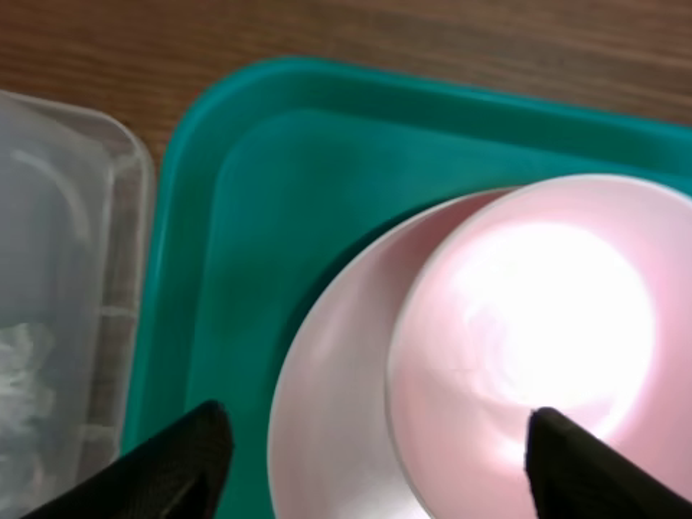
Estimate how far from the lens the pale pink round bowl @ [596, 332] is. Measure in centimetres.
Approximately 17.6 centimetres.
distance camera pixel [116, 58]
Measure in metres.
Approximately 0.185 metres.
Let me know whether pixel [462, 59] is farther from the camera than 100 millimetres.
Yes.
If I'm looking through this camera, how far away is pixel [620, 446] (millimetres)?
Approximately 176 millimetres.
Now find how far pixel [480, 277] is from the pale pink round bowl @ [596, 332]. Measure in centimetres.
Approximately 5.1 centimetres.
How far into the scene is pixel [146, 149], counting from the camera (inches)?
Approximately 7.2 inches.
